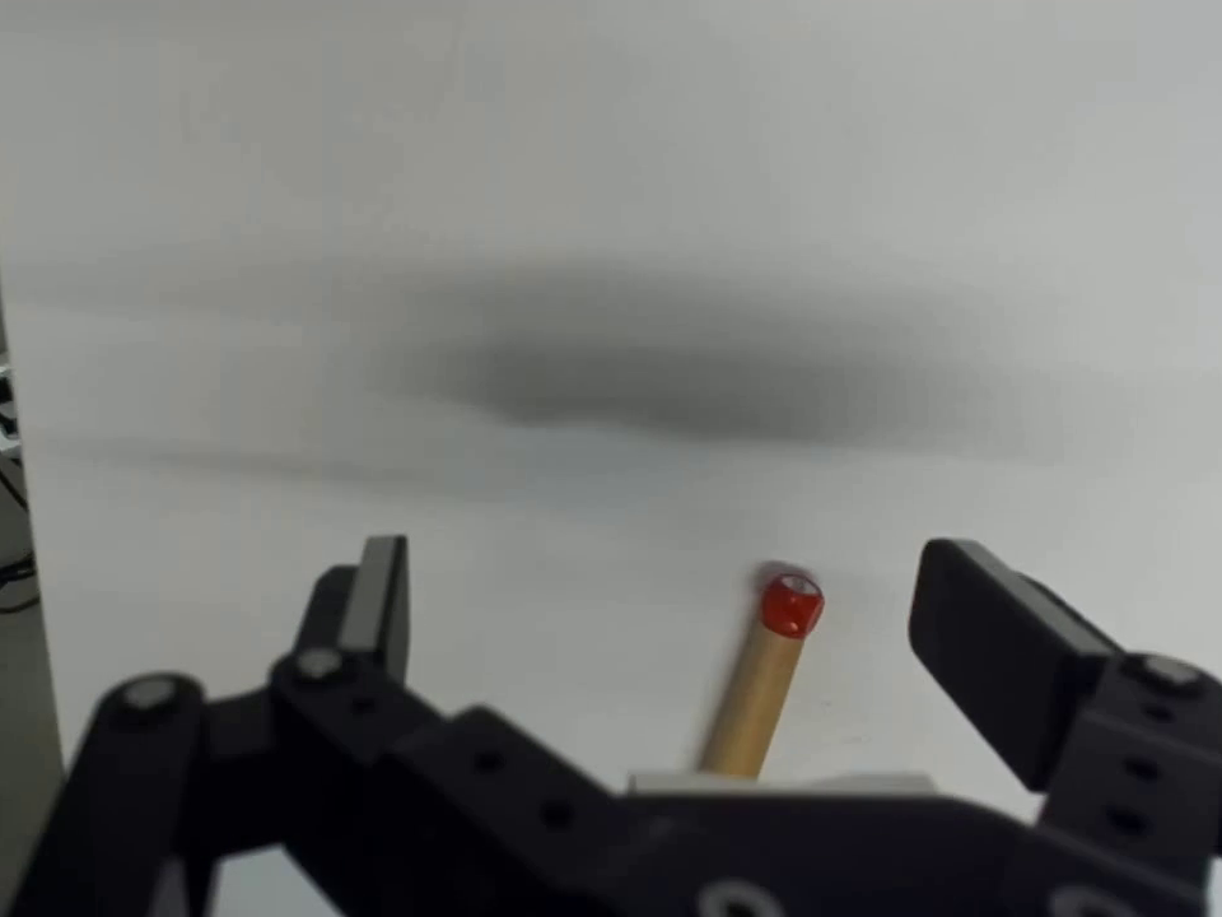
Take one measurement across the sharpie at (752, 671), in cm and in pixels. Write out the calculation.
Real span ≈ 1.5 cm
Endpoints: (732, 664), (790, 686)
Span in the image = sqrt((790 - 732)^2 + (686 - 664)^2) = 62 px
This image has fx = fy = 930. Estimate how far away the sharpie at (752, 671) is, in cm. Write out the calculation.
Depth = focal length * real span / span in the image = 930 * 1.5 / 62 = 22.5 cm
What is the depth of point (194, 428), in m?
0.25
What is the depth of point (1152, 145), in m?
0.19
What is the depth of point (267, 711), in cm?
11.2
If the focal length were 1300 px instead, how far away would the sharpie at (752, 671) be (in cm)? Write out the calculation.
Depth = focal length * real span / span in the image = 1300 * 1.5 / 62 = 31.5 cm
